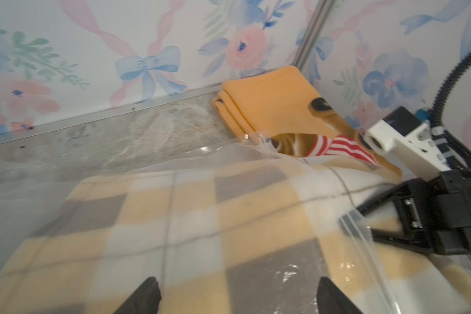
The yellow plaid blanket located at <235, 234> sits 12.1 cm from the gripper's fingertips.
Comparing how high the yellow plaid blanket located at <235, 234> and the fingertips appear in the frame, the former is higher.
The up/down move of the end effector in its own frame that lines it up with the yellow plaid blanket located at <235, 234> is 6.8 cm down.
